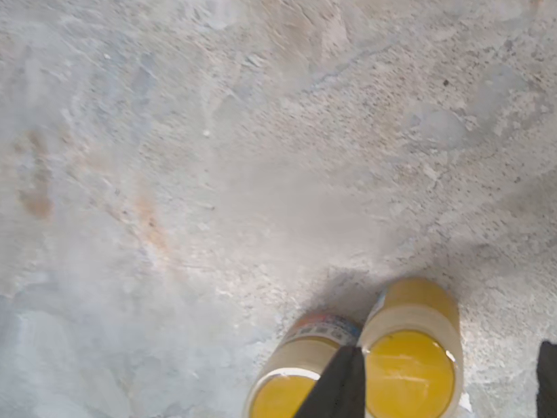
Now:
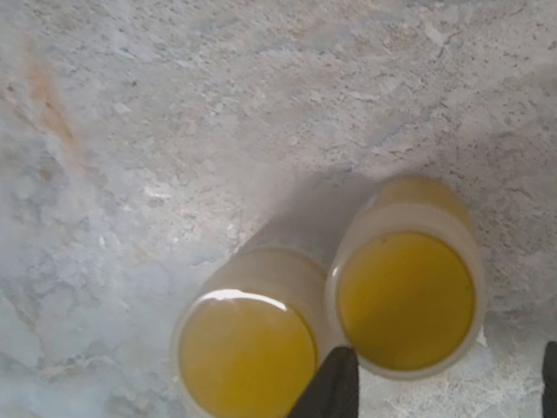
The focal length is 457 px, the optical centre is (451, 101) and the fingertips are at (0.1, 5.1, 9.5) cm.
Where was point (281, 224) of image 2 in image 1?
[316, 314]
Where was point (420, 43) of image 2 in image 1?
[420, 178]
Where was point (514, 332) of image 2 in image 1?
[493, 400]
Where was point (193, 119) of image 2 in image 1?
[253, 234]
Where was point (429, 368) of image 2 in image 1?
out of view
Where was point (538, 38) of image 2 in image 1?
[506, 174]
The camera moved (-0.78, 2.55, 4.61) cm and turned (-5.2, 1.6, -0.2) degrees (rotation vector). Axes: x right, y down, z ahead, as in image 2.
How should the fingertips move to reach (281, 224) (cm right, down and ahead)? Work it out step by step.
In image 1: (316, 314)
Lens distortion: small, but non-square pixels can throw off triangulation
Depth ~ 12.5 cm
Right of the camera ~ -4.7 cm
Down from the camera ~ 3.1 cm
Offset = (right, down, depth) - fingertips = (-4.7, 3.1, 12.5) - (0.1, 5.1, 9.5) = (-4.8, -2.0, 3.0) cm
Between the fingers? no
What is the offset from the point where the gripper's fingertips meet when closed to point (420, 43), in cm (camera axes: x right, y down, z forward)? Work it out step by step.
In image 1: (420, 178)
Lens distortion: small, but non-square pixels can throw off triangulation
Depth ~ 12.2 cm
Right of the camera ~ -0.8 cm
Down from the camera ~ -1.4 cm
Offset = (right, down, depth) - fingertips = (-0.8, -1.4, 12.2) - (0.1, 5.1, 9.5) = (-0.9, -6.5, 2.7) cm
Between the fingers? no
